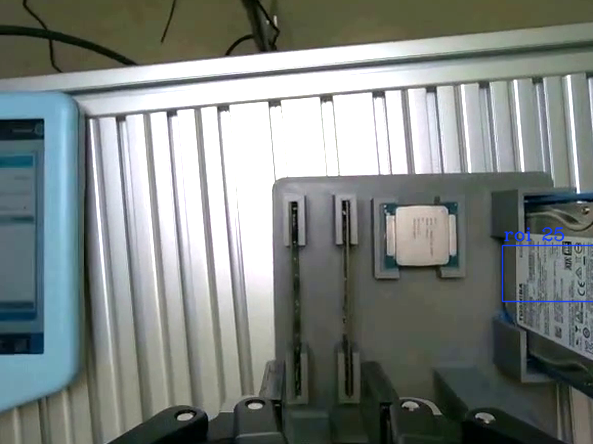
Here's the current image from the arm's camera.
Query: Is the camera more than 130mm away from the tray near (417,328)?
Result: yes
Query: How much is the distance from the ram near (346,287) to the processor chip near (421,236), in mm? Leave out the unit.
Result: 65
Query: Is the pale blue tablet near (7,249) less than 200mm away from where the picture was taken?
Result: no
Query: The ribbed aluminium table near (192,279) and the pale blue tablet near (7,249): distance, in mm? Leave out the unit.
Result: 129
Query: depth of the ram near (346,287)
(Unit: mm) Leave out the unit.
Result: 295
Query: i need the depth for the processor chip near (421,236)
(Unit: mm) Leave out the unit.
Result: 285
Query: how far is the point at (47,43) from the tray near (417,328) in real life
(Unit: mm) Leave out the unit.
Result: 1378
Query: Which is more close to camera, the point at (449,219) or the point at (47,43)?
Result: point at (449,219)
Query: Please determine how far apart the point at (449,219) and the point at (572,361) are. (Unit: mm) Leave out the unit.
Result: 111
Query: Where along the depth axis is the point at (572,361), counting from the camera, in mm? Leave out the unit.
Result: 220
